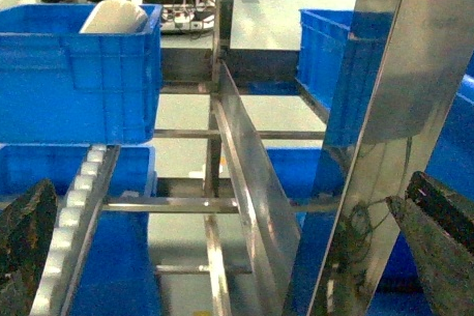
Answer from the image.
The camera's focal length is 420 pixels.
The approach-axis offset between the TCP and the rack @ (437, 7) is 0.081 m.
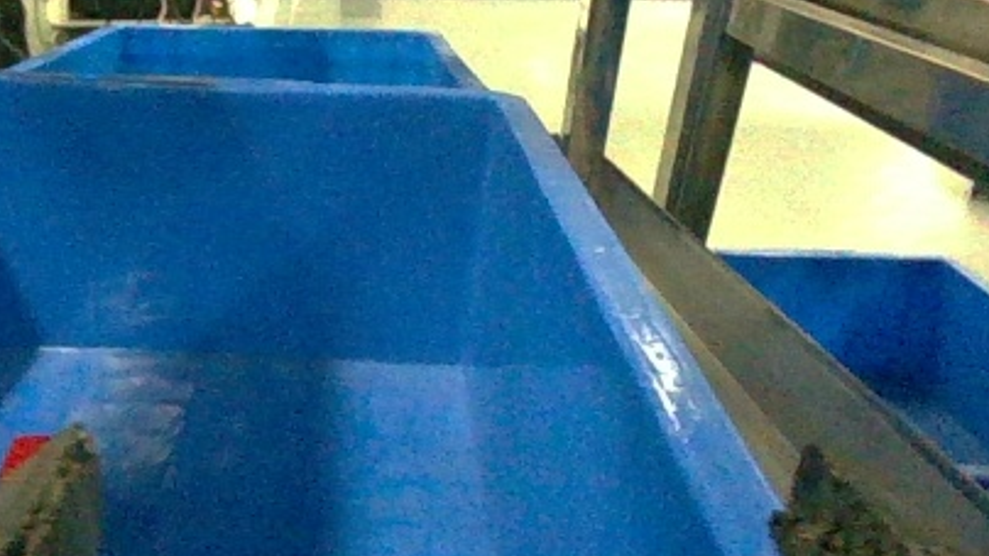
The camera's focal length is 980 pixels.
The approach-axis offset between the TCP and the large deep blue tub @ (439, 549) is 0.233 m.
